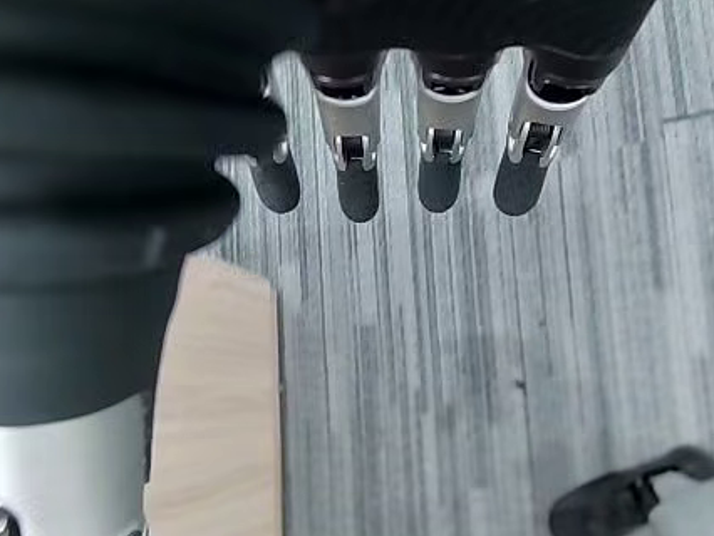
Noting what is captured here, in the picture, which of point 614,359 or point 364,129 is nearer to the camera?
point 364,129

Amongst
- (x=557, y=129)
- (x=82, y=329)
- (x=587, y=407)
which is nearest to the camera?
(x=82, y=329)

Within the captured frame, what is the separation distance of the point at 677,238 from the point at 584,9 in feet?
1.99

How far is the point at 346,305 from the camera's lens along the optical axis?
2.254ft

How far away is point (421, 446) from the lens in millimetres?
626

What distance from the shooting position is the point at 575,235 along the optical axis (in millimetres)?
625

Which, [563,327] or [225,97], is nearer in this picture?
[225,97]

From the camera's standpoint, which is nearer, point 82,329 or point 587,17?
point 82,329

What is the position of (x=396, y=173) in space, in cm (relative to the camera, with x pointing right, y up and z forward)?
(5.0, 12.2, 70.2)

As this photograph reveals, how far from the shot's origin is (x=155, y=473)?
435mm

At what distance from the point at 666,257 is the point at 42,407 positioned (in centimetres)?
65.4

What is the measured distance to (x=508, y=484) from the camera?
1.943 feet

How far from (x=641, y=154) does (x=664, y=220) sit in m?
0.08

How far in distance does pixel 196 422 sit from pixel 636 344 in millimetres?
480

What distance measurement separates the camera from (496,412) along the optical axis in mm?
611

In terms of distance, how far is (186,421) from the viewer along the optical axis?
1.601ft

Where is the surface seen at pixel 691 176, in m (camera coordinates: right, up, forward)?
(0.365, 0.098, 0.604)

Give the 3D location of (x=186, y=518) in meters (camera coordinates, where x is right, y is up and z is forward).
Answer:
(-0.160, -0.234, 0.464)

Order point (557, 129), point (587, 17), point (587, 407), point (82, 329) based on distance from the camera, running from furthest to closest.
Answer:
1. point (587, 407)
2. point (557, 129)
3. point (587, 17)
4. point (82, 329)

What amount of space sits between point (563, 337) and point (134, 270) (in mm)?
611

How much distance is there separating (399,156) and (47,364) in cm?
66.8

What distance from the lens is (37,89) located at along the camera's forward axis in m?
0.05

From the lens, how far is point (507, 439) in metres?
0.60
